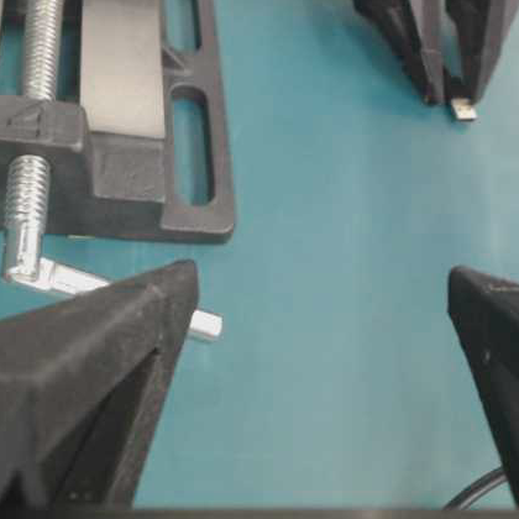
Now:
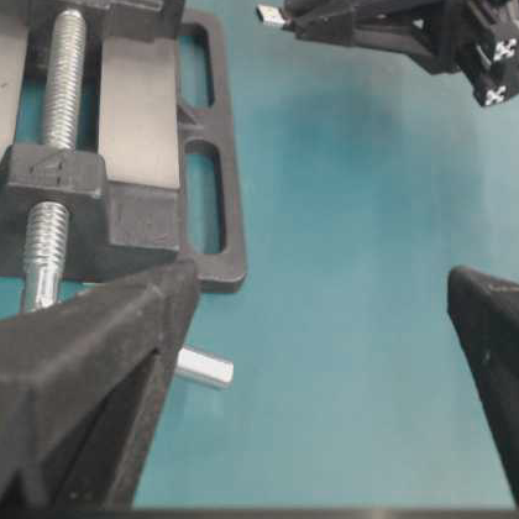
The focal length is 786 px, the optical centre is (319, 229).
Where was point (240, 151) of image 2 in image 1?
[229, 97]
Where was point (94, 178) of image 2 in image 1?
[75, 130]
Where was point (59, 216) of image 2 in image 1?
[40, 170]
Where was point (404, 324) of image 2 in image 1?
[397, 273]
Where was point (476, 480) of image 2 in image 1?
[467, 428]
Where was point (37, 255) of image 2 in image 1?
[18, 210]
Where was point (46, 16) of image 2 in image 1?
out of view
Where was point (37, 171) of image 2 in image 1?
[15, 123]
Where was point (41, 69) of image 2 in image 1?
[20, 14]
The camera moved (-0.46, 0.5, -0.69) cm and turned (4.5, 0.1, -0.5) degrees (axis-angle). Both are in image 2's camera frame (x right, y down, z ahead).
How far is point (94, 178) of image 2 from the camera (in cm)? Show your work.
In image 1: (75, 130)
Lens distortion: small
Corrected for the turn = (75, 130) rotated by (-4.5, -0.1, 0.5) degrees = (76, 190)
Shift in x = 76 - 94 = -18 px
Pixels from centre = 76 - 319 = -243 px
Depth = (focal length * move right - pixels from centre * move ahead) / shift = (786 * (-0.46) - (-243) * (-0.69)) / (-18) = (-361.56 - 167.67) / (-18) = -529.23 / (-18) = 29.4 cm
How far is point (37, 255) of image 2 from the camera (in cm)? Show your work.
In image 1: (18, 210)
Lens distortion: small
Corrected for the turn = (18, 210) rotated by (-4.5, -0.1, 0.5) degrees = (16, 269)
Shift in x = 16 - 37 = -21 px
Pixels from centre = 16 - 319 = -303 px
Depth = (focal length * move right - pixels from centre * move ahead) / shift = (786 * (-0.46) - (-303) * (-0.69)) / (-21) = (-361.56 - 209.07) / (-21) = -570.63 / (-21) = 27.2 cm
